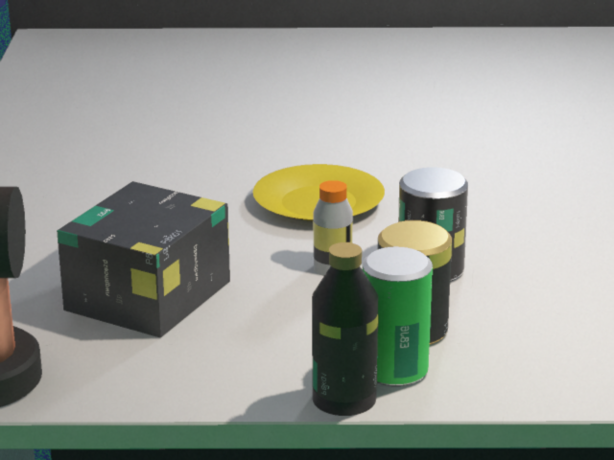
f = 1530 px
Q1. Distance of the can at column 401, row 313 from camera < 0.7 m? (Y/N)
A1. N

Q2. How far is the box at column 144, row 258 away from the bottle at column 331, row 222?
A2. Around 0.23 m, point to point.

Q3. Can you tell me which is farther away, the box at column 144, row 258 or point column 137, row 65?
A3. Point column 137, row 65 is the farther one.

